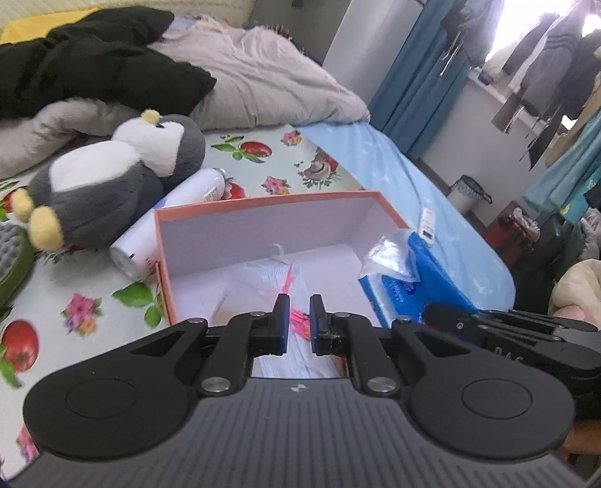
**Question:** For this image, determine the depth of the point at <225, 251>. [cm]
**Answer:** 33

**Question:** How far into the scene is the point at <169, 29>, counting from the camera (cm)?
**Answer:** 66

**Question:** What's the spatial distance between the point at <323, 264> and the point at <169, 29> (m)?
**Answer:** 0.89

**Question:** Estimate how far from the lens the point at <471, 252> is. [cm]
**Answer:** 61

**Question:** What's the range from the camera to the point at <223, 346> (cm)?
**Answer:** 7

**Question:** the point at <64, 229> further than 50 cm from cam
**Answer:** no

